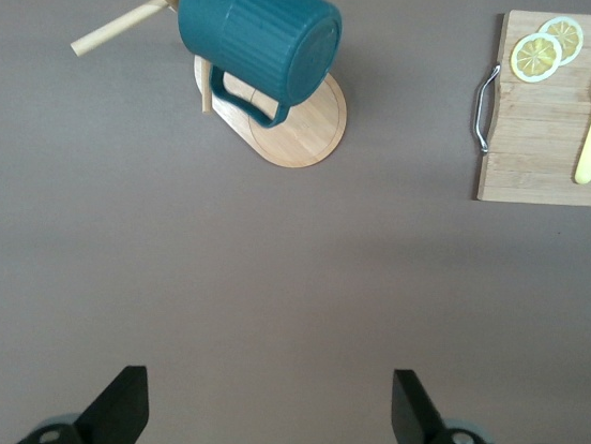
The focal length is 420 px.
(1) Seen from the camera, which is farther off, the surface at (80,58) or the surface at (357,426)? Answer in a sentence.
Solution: Comparing how far the surface at (80,58) and the surface at (357,426) are from the camera, the farther is the surface at (357,426).
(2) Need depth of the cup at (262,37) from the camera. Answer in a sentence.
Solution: From where the picture was taken, the cup at (262,37) is about 283 millimeters away.
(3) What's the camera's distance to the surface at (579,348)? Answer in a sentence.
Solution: The camera is separated from the surface at (579,348) by 624 millimeters.
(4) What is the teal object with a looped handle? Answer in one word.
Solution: Mug
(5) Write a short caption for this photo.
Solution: Robot gripper above a kitchen-themed tabletop
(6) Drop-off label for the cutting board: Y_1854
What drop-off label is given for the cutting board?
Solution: The drop-off label for the cutting board is Y_1854.
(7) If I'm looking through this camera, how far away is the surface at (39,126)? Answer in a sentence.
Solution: The range from the camera to the surface at (39,126) is 562 millimeters.
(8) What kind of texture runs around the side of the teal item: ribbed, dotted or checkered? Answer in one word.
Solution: Ribbed
